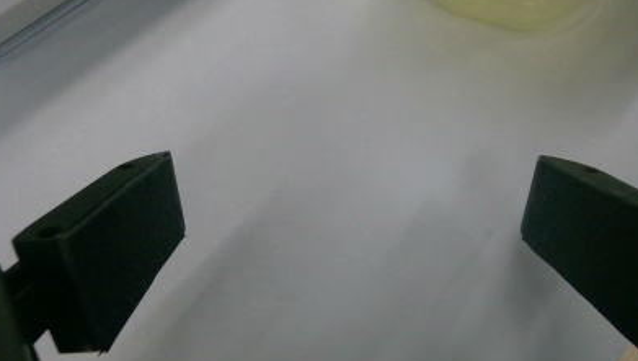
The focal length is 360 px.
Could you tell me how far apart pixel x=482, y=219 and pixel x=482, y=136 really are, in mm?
It comes to 31 millimeters.
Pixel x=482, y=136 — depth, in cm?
I'd say 13 centimeters.
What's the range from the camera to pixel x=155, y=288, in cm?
It's about 12 centimeters away.
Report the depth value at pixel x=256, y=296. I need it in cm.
11 centimeters or so.
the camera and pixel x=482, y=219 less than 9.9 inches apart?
yes
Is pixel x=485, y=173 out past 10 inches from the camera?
no
